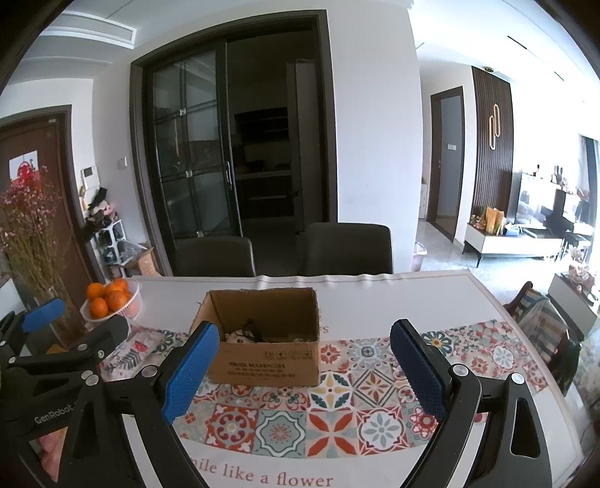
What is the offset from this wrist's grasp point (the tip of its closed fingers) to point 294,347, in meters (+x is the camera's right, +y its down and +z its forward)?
(-0.015, 0.103, 0.219)

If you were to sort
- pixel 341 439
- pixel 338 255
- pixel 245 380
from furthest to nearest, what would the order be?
pixel 338 255 → pixel 245 380 → pixel 341 439

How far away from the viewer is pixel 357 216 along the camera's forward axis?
154.4 cm

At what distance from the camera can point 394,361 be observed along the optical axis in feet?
1.494

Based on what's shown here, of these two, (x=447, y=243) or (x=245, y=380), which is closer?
(x=245, y=380)

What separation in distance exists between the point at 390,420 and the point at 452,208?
3886mm

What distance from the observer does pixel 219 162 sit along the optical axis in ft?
4.936

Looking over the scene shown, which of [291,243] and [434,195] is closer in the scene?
[291,243]

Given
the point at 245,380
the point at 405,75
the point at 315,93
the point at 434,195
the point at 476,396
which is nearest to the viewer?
the point at 476,396

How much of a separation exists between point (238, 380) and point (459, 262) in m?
2.674

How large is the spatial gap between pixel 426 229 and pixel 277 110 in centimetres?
282.0

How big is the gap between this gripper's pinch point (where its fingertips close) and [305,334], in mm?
430

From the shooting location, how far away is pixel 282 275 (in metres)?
2.147

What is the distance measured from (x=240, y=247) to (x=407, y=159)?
1.220 meters

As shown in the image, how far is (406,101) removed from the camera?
114.5 centimetres

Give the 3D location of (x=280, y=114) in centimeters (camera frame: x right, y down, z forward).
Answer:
(-32.5, -206.2, 284.0)

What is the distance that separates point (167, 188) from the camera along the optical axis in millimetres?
1599

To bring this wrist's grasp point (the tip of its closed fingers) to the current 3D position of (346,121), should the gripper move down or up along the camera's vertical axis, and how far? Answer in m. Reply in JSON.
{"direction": "up", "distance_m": 0.890}

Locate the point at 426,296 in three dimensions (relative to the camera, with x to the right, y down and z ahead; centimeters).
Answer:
(38.5, 12.0, 64.6)

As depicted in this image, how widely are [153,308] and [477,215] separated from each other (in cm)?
308.9

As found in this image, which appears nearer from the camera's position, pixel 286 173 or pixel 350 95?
pixel 350 95

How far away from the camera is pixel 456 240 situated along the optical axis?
256.6cm

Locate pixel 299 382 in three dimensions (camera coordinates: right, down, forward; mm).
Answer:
(-8, 244, 409)

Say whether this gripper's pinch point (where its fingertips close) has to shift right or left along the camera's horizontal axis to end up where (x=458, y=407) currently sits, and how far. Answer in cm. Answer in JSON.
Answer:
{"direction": "right", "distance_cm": 5.0}

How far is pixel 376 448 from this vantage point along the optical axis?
283 mm

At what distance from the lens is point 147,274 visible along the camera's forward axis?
1705 mm

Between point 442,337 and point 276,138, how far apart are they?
3.283 m
